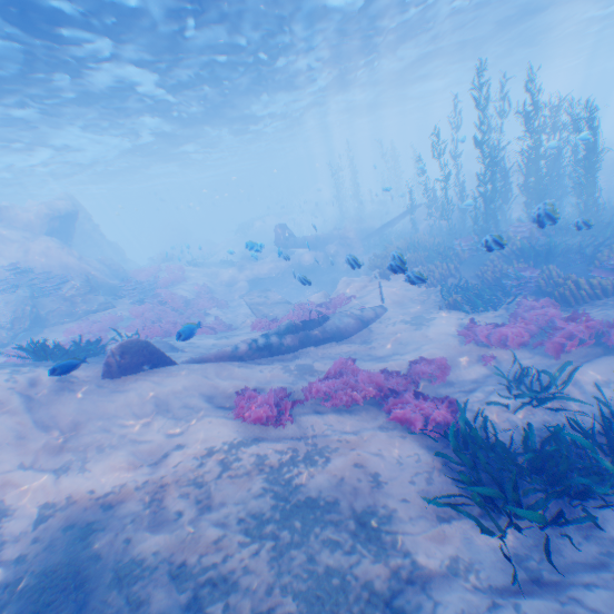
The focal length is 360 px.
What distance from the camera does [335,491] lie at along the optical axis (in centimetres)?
638

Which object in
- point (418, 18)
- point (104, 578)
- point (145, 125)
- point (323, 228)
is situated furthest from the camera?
point (323, 228)

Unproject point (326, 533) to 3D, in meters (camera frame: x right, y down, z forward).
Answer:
(0.29, 3.55, 5.62)

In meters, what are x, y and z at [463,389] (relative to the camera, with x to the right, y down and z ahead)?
(3.84, 2.04, 8.92)

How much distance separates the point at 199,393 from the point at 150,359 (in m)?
2.00

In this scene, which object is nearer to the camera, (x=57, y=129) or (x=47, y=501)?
(x=47, y=501)

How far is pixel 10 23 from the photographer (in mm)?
11380

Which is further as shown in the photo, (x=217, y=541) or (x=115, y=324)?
(x=115, y=324)

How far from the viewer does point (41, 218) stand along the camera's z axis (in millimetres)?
23063

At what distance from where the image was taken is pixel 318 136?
5655 cm

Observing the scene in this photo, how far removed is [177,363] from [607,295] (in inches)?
499

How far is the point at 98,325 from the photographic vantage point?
1608 cm

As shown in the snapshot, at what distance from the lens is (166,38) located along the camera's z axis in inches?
585

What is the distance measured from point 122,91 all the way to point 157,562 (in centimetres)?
2247

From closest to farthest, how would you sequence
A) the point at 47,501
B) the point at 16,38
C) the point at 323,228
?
the point at 47,501, the point at 16,38, the point at 323,228

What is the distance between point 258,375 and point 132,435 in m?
3.63

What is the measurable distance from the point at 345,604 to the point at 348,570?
45 centimetres

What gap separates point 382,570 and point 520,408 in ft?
15.5

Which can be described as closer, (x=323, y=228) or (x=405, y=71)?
(x=405, y=71)

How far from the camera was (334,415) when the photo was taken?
838 centimetres

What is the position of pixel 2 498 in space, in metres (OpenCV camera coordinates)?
(-5.45, 3.43, 6.23)

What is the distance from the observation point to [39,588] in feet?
16.1

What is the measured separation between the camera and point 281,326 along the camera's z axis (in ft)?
39.8
